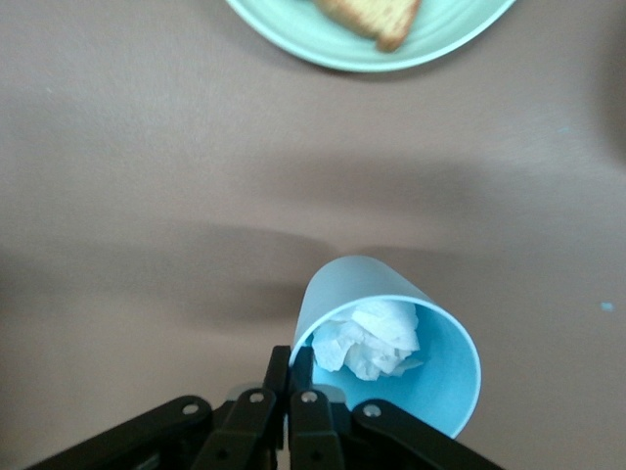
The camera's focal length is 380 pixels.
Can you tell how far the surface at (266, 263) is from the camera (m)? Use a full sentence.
The surface at (266, 263) has a depth from the camera of 0.259 metres.

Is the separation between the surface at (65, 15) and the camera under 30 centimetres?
Yes

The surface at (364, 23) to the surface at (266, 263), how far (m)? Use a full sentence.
From the surface at (364, 23) to the surface at (266, 263) it is 0.156 metres.

